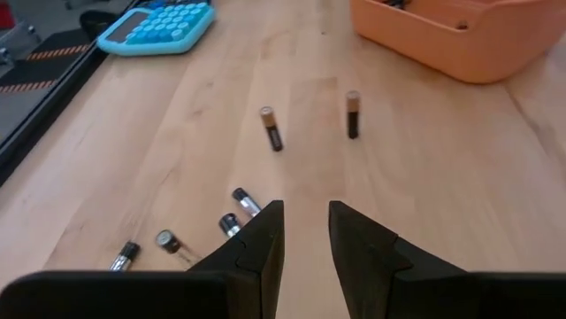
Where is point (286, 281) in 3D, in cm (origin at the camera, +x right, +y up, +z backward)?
(0.1, -7.4, -17.9)

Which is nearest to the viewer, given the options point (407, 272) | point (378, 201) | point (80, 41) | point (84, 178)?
point (407, 272)

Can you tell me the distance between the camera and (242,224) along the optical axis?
0.209 m

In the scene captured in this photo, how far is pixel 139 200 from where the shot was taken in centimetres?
24.5

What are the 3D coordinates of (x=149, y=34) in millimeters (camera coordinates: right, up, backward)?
(-189, 179, -397)

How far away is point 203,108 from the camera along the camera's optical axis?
1.012 ft

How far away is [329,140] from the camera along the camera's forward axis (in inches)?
9.65

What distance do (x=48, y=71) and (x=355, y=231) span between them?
3274mm

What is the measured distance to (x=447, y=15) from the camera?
323mm

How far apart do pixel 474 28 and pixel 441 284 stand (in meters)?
0.237

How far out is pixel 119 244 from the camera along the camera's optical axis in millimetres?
221

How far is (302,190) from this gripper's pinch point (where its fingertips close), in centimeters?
10.9

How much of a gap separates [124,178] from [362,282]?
257 millimetres

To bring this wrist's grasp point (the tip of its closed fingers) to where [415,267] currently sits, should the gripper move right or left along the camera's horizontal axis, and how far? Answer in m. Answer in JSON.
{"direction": "right", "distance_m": 0.017}

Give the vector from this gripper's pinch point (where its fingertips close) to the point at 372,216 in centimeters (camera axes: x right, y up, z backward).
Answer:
(4.9, -1.8, -8.5)

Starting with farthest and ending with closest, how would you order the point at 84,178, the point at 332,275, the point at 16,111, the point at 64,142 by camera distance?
the point at 16,111, the point at 64,142, the point at 84,178, the point at 332,275

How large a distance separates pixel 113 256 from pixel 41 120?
239 millimetres

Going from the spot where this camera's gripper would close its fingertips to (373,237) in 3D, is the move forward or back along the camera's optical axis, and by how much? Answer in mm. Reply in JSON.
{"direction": "back", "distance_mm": 37}

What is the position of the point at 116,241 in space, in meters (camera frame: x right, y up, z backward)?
(-0.133, -0.062, -0.223)

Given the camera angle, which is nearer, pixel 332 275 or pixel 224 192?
pixel 332 275

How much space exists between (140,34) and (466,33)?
401 millimetres

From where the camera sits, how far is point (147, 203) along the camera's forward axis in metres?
0.242

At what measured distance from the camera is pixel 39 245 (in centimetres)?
23.6

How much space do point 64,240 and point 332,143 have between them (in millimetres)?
237

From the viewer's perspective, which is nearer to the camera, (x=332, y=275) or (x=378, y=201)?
(x=332, y=275)

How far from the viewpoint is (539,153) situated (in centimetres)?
19.9

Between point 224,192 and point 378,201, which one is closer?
point 378,201
